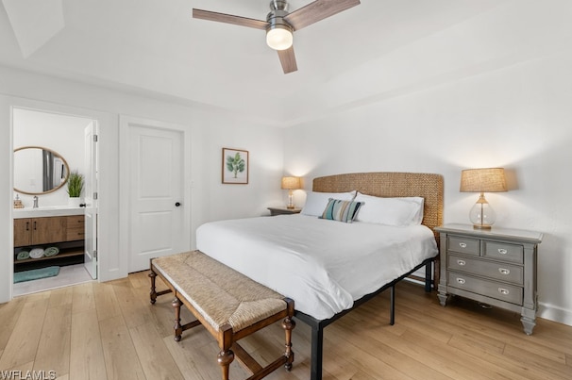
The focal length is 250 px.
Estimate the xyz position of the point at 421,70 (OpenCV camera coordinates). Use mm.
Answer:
(1534, -1357, 2811)

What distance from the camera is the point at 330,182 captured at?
420 cm

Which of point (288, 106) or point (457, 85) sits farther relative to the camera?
point (288, 106)

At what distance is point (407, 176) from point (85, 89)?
4.10 metres

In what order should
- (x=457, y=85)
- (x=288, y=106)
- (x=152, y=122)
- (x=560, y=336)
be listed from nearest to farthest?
(x=560, y=336) → (x=457, y=85) → (x=152, y=122) → (x=288, y=106)

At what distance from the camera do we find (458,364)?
172cm

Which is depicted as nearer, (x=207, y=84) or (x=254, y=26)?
(x=254, y=26)

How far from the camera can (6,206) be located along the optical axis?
2674 mm

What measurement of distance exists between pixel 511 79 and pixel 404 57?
3.50 ft

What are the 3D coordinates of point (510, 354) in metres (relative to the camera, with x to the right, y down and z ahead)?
(1.63, 1.19, 1.82)

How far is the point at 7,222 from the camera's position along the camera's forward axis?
2687 mm

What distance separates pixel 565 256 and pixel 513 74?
1.79m

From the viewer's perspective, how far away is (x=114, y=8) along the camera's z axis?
2255 mm

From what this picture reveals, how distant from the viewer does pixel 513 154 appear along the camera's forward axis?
2.48m

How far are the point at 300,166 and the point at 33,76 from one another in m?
3.70

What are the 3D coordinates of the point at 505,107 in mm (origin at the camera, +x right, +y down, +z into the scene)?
(2249, -842, 2529)

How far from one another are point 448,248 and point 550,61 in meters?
1.98

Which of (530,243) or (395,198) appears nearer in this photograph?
(530,243)

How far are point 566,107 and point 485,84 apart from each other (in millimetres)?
705

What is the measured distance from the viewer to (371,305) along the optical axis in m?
2.64

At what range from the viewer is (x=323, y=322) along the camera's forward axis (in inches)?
63.2

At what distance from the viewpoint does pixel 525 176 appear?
2.42 meters

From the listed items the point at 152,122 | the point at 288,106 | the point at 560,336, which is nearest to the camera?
the point at 560,336
